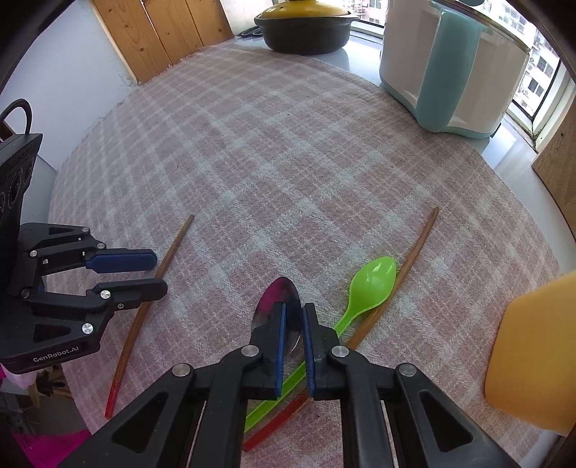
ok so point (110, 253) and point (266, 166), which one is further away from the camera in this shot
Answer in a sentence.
Point (266, 166) sits farther back.
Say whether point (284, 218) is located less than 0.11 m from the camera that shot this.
No.
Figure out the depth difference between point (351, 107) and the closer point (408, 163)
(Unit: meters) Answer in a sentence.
It's 0.029 m farther away.
